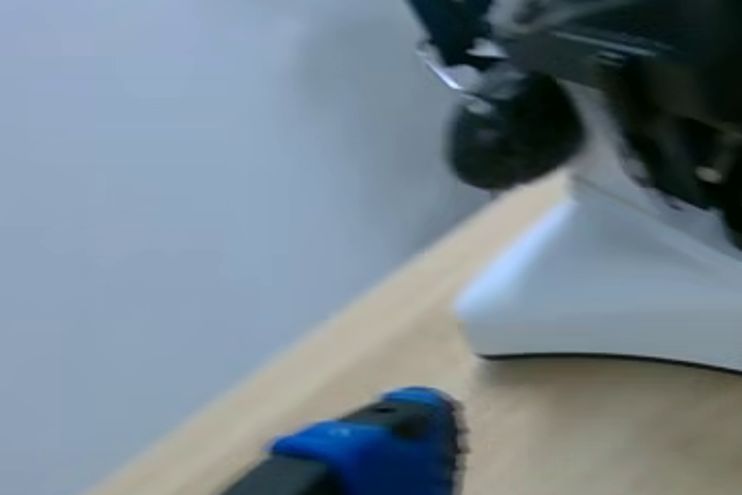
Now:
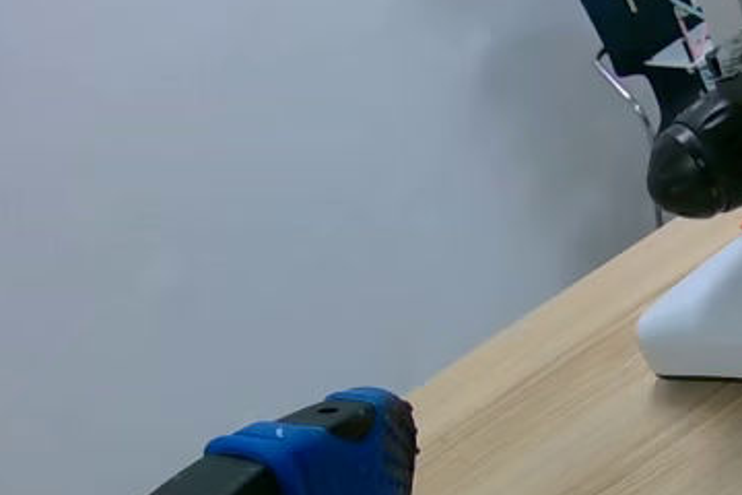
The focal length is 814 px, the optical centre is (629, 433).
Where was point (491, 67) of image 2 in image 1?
[306, 57]
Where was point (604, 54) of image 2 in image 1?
[428, 45]
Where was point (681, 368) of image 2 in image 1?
[500, 347]
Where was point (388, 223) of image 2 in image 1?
[203, 224]
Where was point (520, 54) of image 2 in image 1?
[337, 44]
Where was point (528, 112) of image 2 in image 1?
[350, 104]
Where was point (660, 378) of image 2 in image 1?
[481, 358]
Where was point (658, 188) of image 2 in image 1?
[453, 160]
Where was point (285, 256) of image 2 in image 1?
[85, 263]
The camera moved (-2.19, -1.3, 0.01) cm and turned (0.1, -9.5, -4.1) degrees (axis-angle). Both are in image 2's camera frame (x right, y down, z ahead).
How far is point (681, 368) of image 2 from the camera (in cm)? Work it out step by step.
In image 1: (500, 347)
Lens distortion: small
Without the rotation = (500, 347) rotated by (-0.1, 9.5, 4.1) degrees = (642, 345)
Parallax in x = 642 - 681 = -39 px
Pixels from centre = 642 - 629 = 13 px
Depth = (focal length * move right - pixels from centre * move ahead) / parallax = (814 * (-2.19) - 13 * 0.01) / (-39) = (-1782.66 - 0.13) / (-39) = -1782.79 / (-39) = 45.7 cm
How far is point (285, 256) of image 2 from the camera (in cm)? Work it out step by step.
In image 1: (85, 263)
Lens distortion: too large to triangulate
Estimated depth: about 119.8 cm
